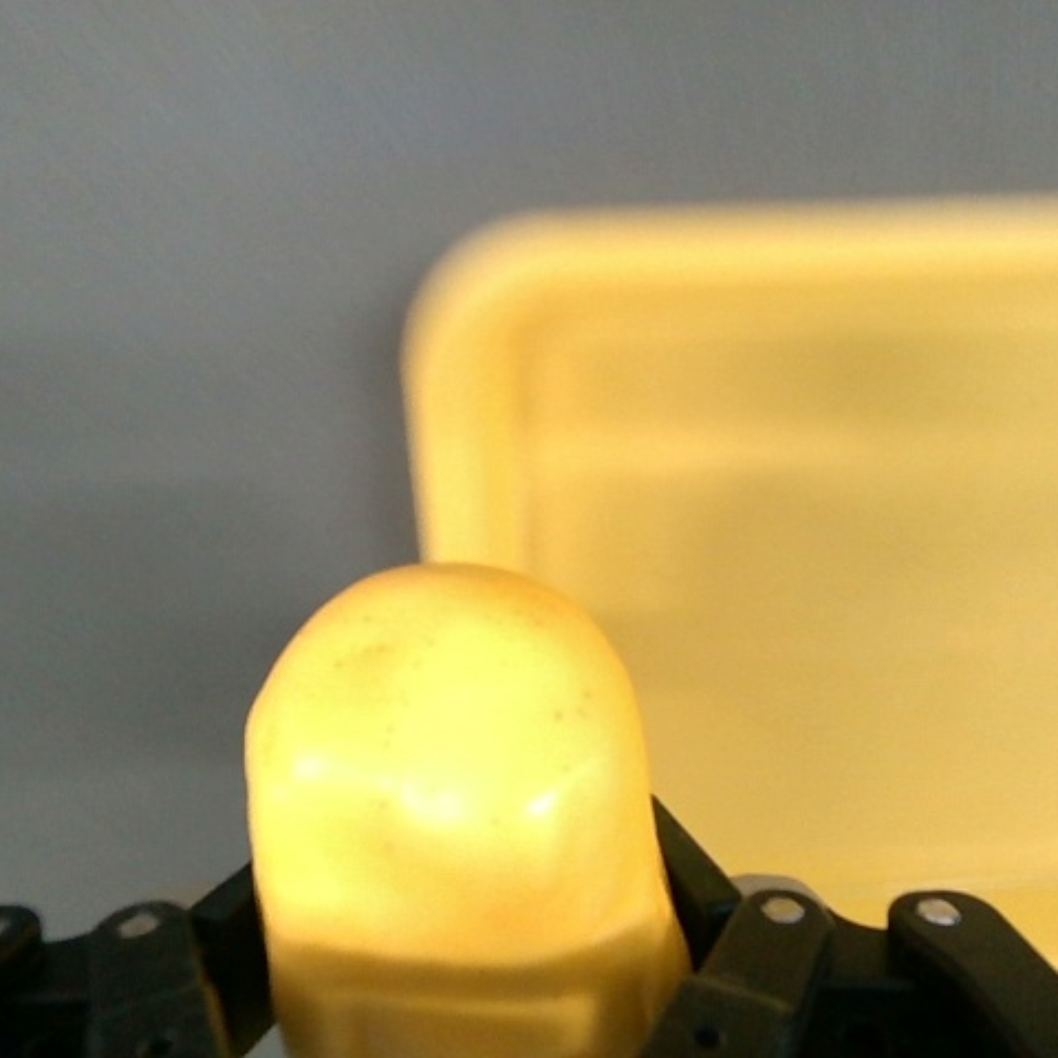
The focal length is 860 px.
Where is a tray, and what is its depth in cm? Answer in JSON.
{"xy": [876, 554], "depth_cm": 26.0}
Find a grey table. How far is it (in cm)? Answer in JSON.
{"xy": [106, 331], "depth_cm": 22.9}
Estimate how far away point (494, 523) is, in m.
0.232
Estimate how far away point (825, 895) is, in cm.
31.3
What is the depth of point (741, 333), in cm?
23.3
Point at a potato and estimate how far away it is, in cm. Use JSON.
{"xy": [446, 818], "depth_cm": 10.4}
